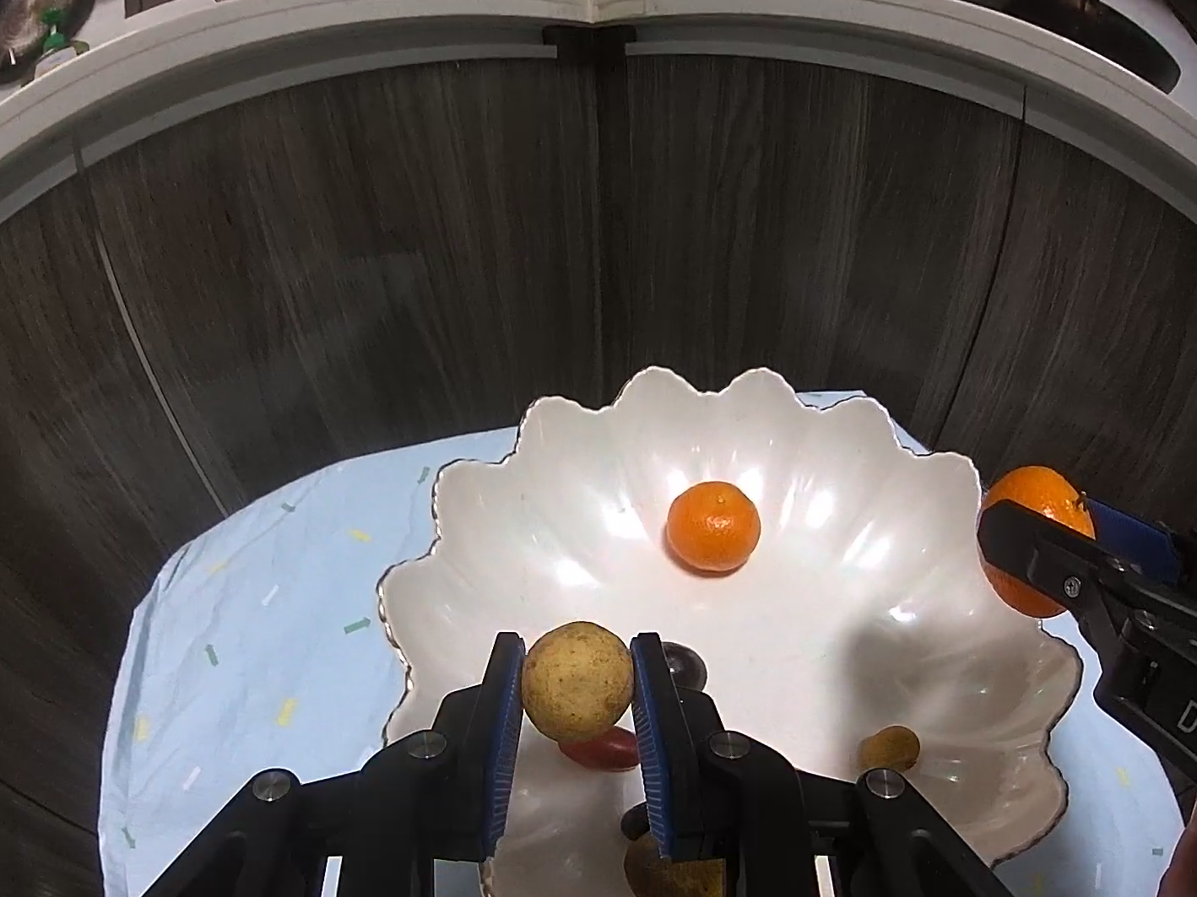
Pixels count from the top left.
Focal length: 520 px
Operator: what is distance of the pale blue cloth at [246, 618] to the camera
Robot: 9.4in
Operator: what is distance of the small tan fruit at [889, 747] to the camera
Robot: 6.4in
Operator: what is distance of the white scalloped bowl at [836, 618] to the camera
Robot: 9.0in
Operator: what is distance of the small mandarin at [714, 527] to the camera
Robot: 9.2in
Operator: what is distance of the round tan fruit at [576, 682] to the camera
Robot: 4.0in
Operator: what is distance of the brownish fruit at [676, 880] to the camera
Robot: 4.8in
